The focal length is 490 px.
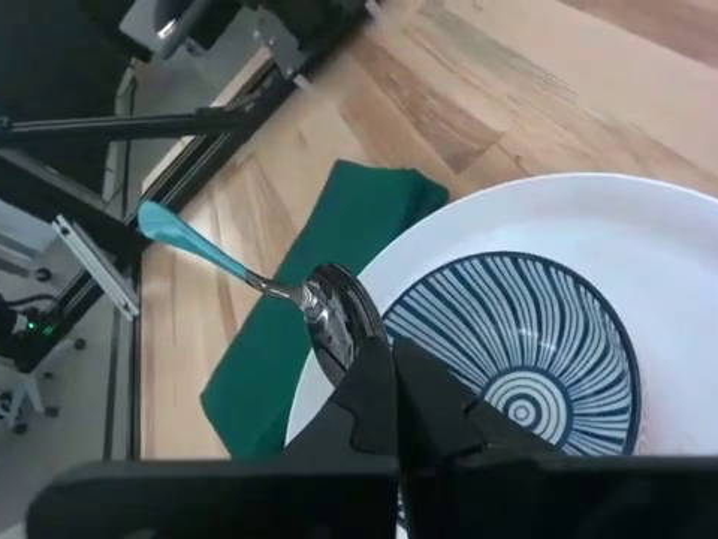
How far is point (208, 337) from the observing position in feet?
1.460

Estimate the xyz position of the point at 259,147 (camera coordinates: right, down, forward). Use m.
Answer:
(-0.116, -0.141, 0.557)

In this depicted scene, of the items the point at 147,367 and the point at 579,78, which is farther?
the point at 147,367

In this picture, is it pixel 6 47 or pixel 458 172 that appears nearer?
pixel 458 172

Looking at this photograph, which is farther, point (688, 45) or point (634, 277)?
point (688, 45)

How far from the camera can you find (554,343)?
0.217m

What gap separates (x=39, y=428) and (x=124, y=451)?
2662 millimetres

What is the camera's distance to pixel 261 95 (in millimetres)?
559

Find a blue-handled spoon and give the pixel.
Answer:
(235,270)

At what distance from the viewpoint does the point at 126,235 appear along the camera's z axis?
623mm

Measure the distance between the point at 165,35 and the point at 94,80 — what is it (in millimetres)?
3877

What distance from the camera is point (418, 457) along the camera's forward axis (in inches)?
2.96

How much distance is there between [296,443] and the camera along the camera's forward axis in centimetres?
6.1

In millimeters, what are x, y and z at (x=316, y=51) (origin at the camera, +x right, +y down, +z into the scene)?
(-47, -239, 529)

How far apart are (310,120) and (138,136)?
0.208 metres

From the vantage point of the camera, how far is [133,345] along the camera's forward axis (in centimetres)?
53.8

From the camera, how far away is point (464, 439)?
2.44 inches

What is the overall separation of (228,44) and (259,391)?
0.669 m
